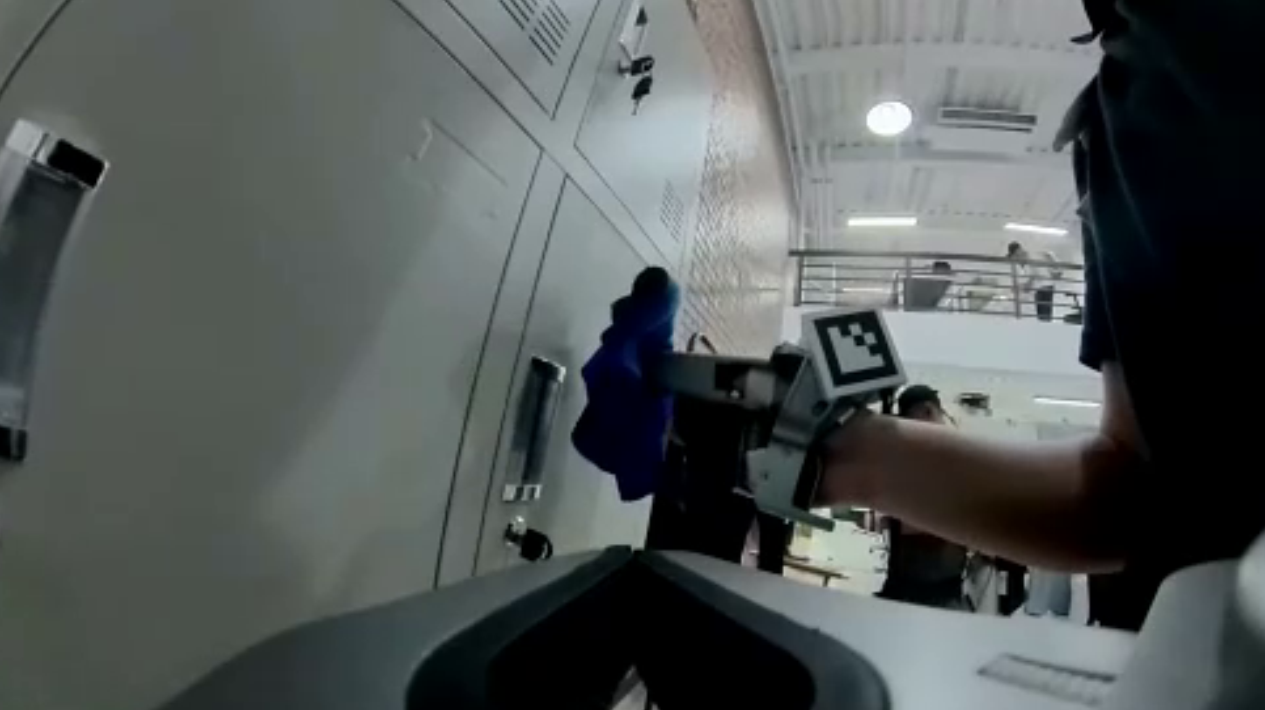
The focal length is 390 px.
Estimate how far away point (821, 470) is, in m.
0.260
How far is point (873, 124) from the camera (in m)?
4.028
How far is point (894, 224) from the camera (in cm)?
513.4
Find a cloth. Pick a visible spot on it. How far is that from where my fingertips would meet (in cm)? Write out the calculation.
Where the fingertips would meet: at (659, 544), depth: about 11.0 cm
Cloth: at (627, 386), depth: about 28.2 cm
Ahead = object depth - fingertip depth = 28.2 - 11.0 = 17.2 cm
Right of the fingertips: about -1.1 cm
Down from the fingertips: about -3.6 cm
Distance = sqrt(ahead^2 + right^2 + down^2) = sqrt(17.2^2 + (-1.1)^2 + (-3.6)^2) = 17.6 cm
